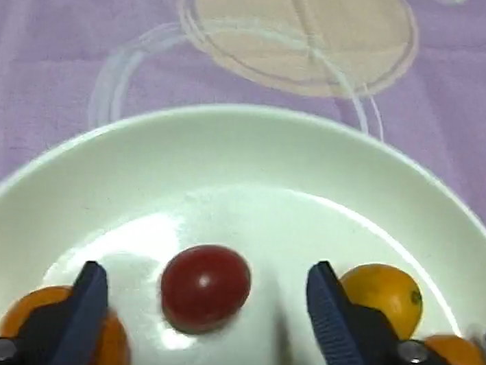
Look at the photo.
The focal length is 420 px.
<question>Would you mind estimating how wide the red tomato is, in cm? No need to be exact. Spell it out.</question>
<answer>three centimetres</answer>
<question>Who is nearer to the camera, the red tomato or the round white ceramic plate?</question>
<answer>the red tomato</answer>
